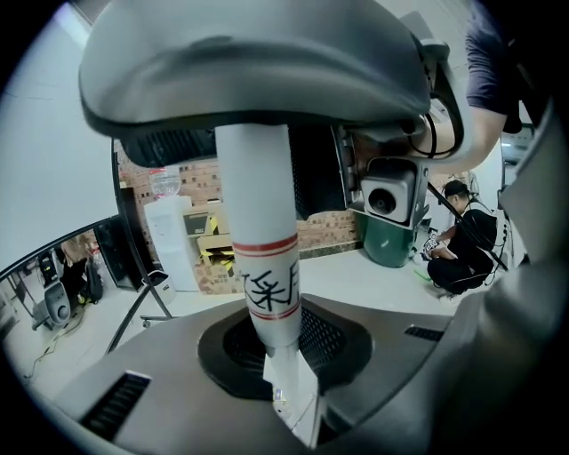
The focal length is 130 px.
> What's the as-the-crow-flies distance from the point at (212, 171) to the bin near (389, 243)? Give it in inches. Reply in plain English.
The vector from the point at (212, 171) to the bin near (389, 243) has a length of 72.0 in.
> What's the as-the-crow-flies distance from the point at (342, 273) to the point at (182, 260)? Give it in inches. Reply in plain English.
The vector from the point at (342, 273) to the point at (182, 260) has a length of 57.8 in.
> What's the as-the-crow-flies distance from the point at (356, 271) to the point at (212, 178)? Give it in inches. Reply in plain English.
The vector from the point at (356, 271) to the point at (212, 178) has a length of 66.7 in.
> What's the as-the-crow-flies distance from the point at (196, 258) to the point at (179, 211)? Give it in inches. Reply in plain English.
The vector from the point at (196, 258) to the point at (179, 211) has a length of 17.0 in.
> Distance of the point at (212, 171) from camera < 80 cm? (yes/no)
No
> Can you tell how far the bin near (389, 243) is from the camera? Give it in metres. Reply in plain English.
In this image, the depth of the bin near (389, 243) is roughly 1.081 m.
